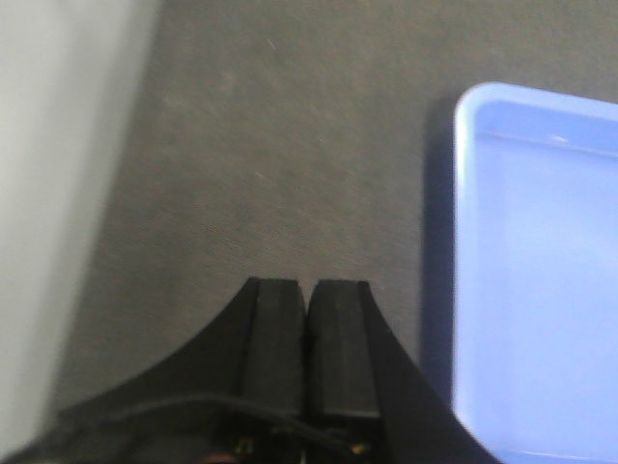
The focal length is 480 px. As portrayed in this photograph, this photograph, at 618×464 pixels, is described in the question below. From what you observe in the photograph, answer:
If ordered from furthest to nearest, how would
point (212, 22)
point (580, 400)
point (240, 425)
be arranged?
point (212, 22), point (580, 400), point (240, 425)

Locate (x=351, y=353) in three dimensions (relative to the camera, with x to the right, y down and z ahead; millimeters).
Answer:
(9, 25, 83)

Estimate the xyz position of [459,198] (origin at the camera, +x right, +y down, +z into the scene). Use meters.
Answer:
(0.111, -0.009, 0.328)

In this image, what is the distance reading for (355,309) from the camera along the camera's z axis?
0.316 ft

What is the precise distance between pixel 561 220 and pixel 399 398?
34.0cm

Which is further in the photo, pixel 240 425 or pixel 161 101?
pixel 161 101

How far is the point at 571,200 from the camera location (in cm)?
36.6

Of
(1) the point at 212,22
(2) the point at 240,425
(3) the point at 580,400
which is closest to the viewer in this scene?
(2) the point at 240,425

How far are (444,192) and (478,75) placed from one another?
11.4cm

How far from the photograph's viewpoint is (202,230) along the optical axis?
339mm

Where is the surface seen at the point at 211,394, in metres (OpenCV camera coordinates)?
(-0.012, 0.026, 0.067)

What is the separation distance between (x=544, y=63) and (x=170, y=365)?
0.431 meters

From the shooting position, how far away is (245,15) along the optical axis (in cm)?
41.5

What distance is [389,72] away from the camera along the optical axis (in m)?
0.398

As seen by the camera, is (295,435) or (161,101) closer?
(295,435)

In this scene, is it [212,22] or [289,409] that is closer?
[289,409]

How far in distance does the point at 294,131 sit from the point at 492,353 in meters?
0.213

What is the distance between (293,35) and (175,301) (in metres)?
0.241

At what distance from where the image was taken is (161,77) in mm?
388

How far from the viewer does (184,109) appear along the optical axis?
37.8cm

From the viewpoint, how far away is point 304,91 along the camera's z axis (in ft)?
1.270

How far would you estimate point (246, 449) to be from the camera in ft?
0.221

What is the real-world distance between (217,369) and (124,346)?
26.4 cm
